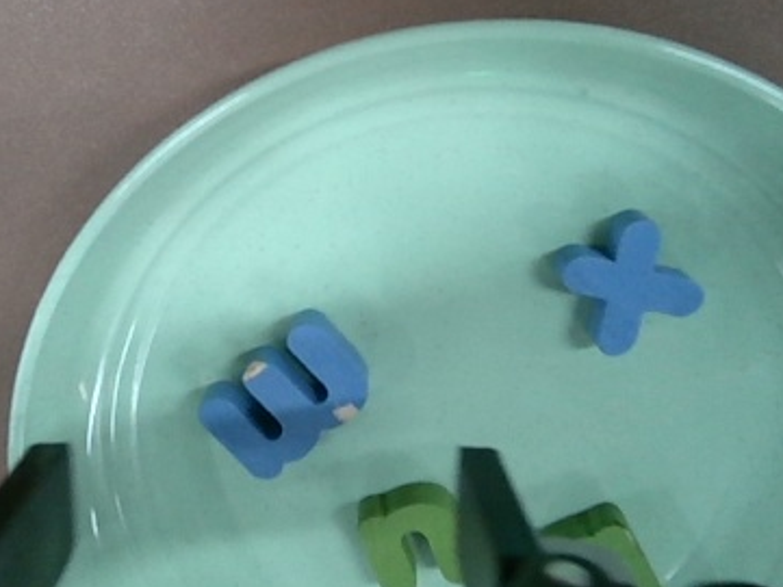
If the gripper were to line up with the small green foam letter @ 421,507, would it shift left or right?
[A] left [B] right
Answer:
B
